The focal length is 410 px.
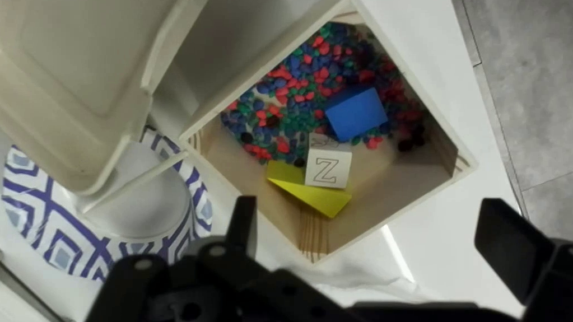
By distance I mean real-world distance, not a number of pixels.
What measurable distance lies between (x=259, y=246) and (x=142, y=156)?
0.411ft

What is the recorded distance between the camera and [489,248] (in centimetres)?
14.9

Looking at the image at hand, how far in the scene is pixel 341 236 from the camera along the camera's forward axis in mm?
294

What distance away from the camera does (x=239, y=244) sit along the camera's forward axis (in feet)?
0.40

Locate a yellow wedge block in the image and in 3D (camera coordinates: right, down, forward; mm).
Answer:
[313, 192], at (20, 23, 299)

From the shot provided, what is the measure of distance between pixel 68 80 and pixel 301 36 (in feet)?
0.48

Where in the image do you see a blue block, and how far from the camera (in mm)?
(356,113), 277 mm

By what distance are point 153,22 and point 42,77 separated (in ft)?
0.28

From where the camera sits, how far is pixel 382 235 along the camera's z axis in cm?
34.6

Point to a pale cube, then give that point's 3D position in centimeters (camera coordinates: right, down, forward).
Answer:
(327, 168), at (2.8, 0.6, 28.7)

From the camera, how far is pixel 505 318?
9.1 cm

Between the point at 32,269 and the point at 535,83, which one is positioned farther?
the point at 535,83

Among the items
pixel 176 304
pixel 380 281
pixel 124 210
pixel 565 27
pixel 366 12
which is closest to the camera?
pixel 176 304

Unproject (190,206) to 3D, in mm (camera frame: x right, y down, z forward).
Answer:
(-76, 36, 322)

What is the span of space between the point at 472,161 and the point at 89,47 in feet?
0.78

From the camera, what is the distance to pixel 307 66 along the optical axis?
28.0 cm

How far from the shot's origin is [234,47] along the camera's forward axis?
11.15 inches

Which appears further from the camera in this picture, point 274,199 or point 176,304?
point 274,199

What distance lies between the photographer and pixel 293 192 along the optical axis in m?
0.30

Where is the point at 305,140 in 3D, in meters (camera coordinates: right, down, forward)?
(0.014, -0.015, 0.307)
